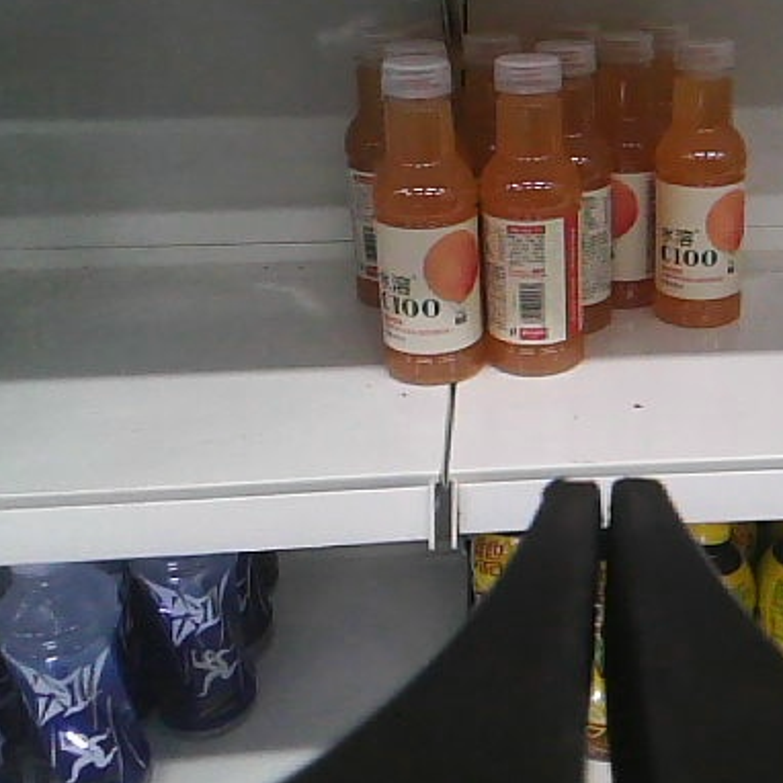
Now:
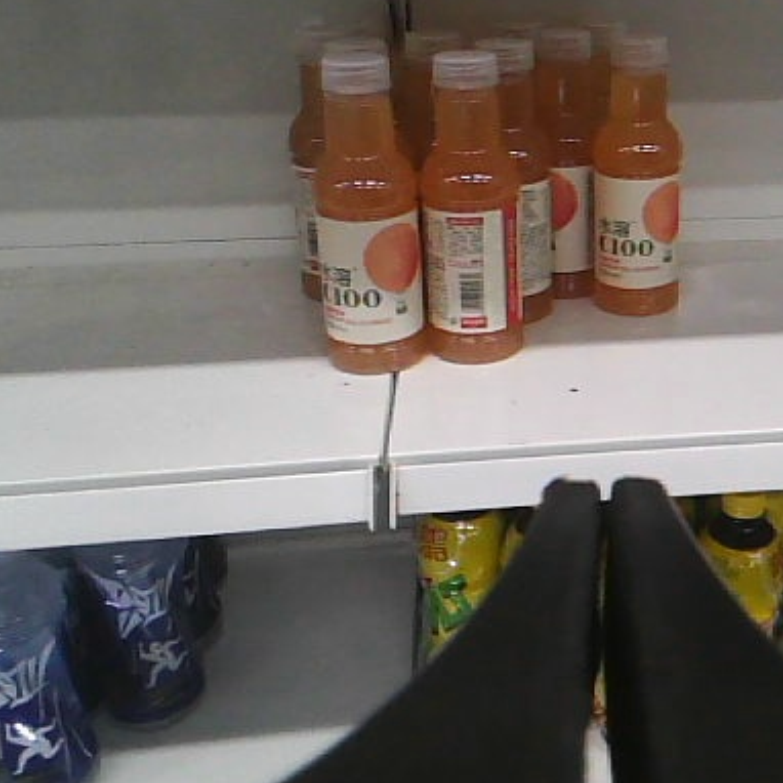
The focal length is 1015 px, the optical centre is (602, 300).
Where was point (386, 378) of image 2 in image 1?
[444, 389]
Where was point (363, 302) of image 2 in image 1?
[422, 311]
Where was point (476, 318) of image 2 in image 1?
[536, 329]
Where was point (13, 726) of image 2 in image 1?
[66, 735]
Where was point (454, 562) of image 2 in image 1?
hidden
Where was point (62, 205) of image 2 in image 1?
[120, 208]
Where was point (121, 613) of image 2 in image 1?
[175, 621]
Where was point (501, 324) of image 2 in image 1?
[561, 336]
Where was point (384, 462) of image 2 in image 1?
[444, 478]
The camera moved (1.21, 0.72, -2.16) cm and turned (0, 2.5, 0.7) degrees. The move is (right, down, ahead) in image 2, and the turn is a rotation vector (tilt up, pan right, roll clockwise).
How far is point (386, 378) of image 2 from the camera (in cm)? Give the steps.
In image 1: (444, 389)
Lens distortion: small
With the camera's turn undone = (444, 389) rotated by (0, -2.5, -0.7) degrees = (399, 392)
Parallax in y = 392 - 378 = 14 px
Pixels from centre = 392 - 300 = 92 px
Depth = (focal length * move down - pixels from centre * move ahead) / parallax = (1015 * 0.72 - 92 * (-2.16)) / 14 = (730.8 - (-198.72)) / 14 = 929.52 / 14 = 66.4 cm
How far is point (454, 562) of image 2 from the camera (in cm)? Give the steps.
In image 1: hidden, so can't triangulate
Estimated depth: about 72.7 cm
